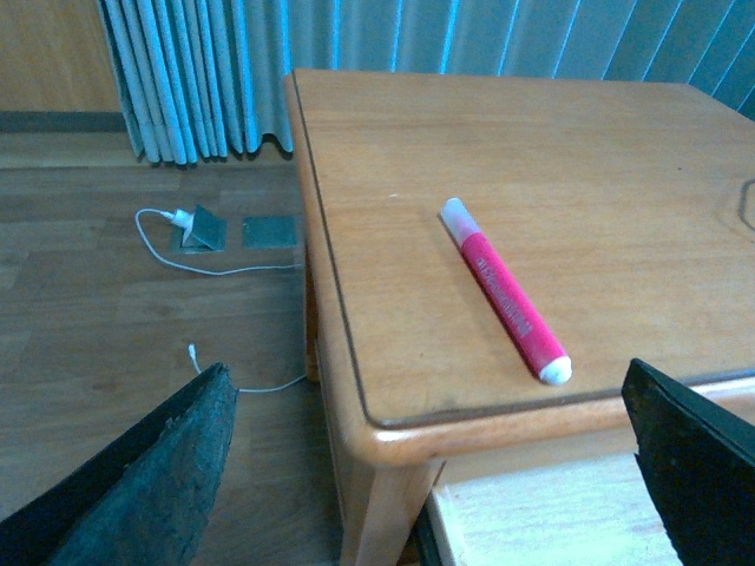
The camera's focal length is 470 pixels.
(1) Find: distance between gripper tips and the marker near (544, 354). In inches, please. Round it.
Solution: Roughly 5 in.
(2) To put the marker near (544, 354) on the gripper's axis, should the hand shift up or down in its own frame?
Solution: Down.
